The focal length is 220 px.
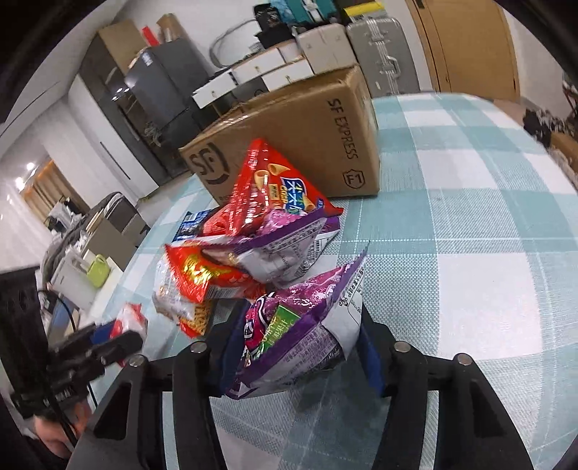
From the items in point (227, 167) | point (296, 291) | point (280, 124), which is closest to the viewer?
point (296, 291)

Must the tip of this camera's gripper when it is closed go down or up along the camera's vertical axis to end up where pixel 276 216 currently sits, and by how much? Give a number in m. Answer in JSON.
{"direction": "up", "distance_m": 0.057}

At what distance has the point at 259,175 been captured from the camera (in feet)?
0.534

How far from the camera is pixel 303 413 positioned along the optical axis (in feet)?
0.343

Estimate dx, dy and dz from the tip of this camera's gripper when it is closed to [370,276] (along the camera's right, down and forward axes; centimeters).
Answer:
(4.8, -1.9, 1.8)

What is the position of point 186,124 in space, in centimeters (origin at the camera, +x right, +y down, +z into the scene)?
(-104.0, -115.7, 160.5)

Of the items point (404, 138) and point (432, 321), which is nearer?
point (432, 321)

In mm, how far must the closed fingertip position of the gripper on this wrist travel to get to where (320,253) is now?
60

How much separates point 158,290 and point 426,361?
203mm

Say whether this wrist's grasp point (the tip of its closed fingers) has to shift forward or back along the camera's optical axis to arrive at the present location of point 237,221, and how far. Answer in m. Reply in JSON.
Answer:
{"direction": "forward", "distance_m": 0.022}

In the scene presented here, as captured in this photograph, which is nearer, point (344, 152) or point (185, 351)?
point (185, 351)

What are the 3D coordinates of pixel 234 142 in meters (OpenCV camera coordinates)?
(-0.062, -0.104, 0.190)

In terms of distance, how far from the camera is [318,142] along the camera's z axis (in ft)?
0.539

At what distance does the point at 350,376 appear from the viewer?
110 mm

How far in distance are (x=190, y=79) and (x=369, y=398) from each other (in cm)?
235.3

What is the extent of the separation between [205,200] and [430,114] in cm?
41.0

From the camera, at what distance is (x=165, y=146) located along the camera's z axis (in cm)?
194.8

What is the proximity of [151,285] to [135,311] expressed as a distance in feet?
0.482

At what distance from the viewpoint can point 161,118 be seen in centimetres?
155.5

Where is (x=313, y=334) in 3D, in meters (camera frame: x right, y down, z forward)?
(0.005, 0.034, 0.084)

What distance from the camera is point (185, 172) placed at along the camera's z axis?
226.4cm

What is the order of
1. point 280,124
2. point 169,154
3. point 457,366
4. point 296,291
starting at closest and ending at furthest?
point 457,366, point 296,291, point 280,124, point 169,154

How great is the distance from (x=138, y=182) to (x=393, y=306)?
351.4 centimetres

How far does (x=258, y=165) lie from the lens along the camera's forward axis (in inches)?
6.51

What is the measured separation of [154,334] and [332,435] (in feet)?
0.698

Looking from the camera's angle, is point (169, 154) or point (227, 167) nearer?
point (227, 167)

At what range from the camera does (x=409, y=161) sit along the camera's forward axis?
8.11 inches
